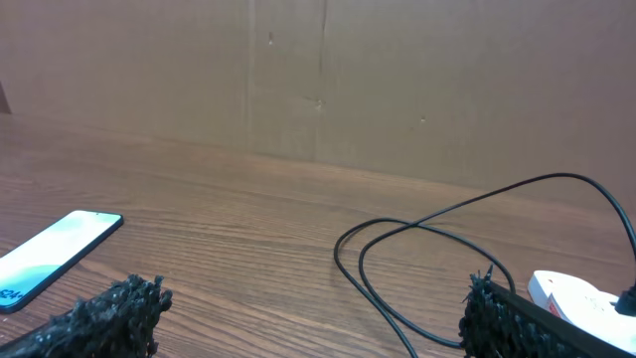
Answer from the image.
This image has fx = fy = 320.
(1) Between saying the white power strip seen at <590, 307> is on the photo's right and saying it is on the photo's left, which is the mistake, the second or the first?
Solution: the second
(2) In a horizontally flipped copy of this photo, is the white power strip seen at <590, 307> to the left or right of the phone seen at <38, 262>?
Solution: left
